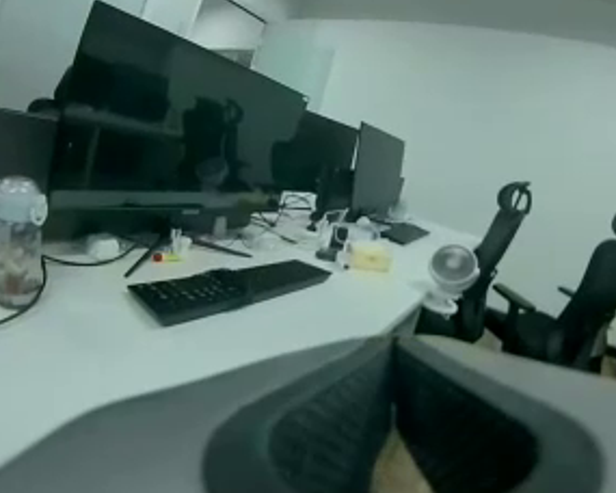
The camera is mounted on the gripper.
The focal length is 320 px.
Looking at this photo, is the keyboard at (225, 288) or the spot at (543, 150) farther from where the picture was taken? The spot at (543, 150) lies farther out.
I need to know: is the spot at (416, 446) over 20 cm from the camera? no
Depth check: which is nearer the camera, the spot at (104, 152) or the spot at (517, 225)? The spot at (104, 152) is in front.
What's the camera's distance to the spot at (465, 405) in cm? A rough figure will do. Looks like 7 cm.
